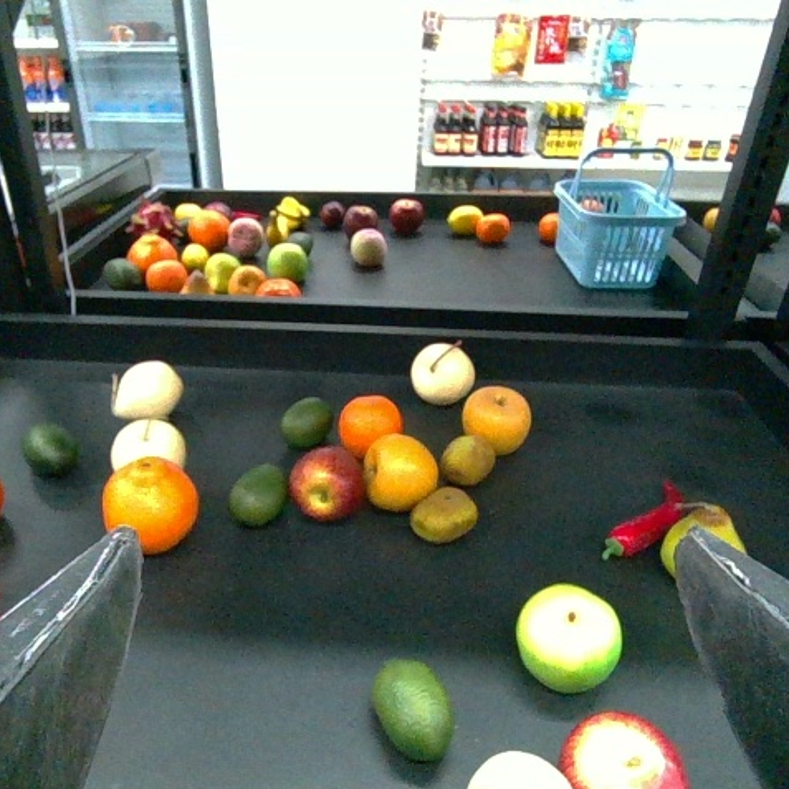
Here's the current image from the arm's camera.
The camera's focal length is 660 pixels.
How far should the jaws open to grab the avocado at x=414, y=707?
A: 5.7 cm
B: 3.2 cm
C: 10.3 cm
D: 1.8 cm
A: 5.7 cm
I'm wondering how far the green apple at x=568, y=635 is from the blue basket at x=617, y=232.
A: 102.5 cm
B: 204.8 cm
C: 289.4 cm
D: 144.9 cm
A: 102.5 cm
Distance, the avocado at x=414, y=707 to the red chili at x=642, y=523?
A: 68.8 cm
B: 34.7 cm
B: 34.7 cm
